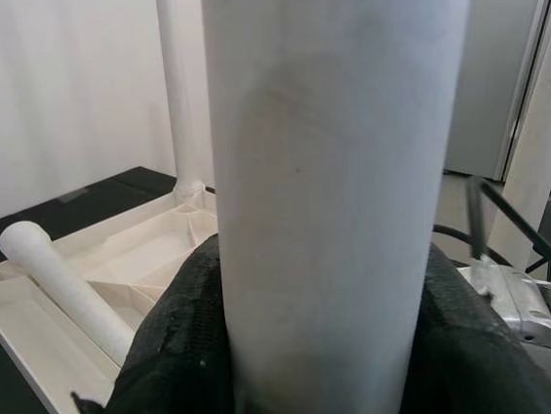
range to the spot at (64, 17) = 62 cm
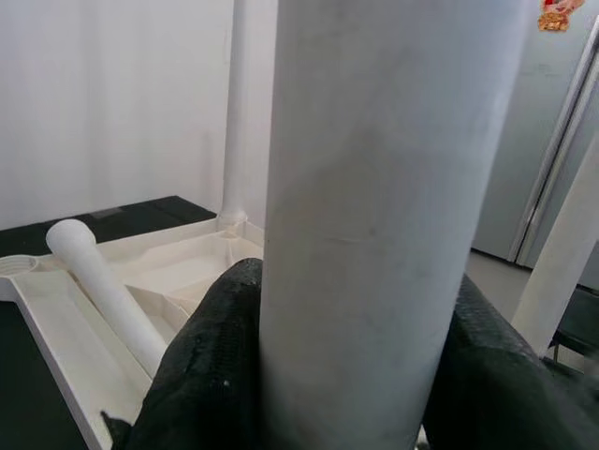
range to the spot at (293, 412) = 6 cm
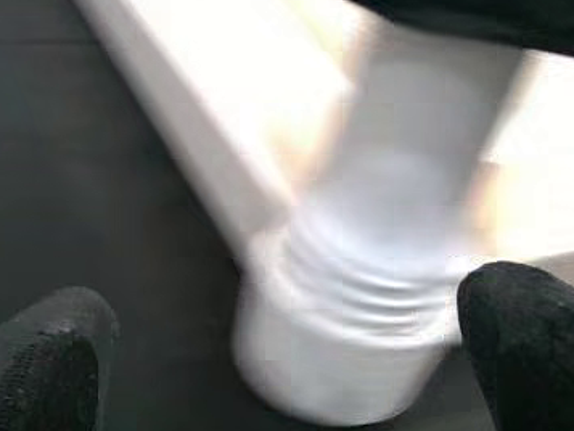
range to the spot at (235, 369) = 20 cm
